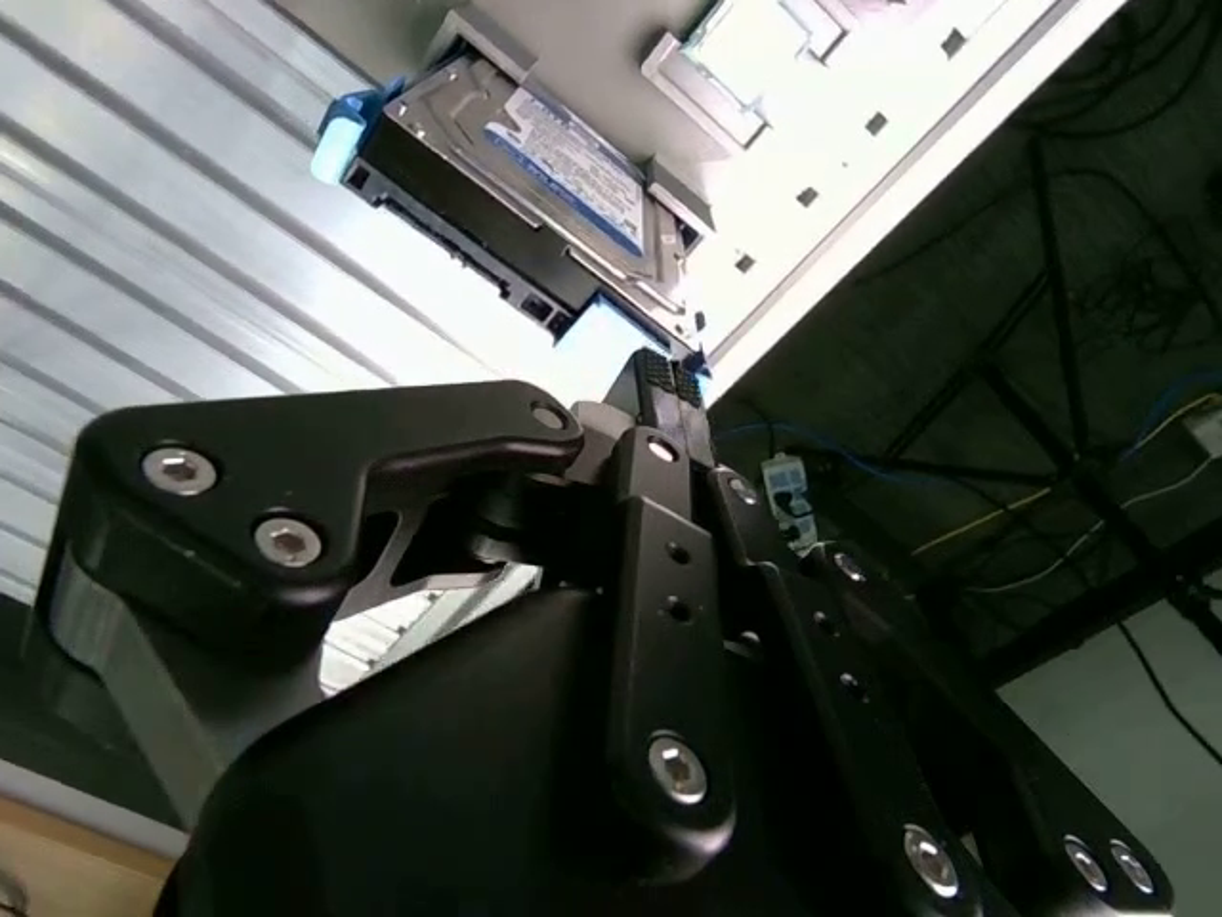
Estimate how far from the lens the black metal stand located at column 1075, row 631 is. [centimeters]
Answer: 146.5 centimetres
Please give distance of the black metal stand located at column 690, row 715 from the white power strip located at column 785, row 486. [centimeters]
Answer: 138.0 centimetres
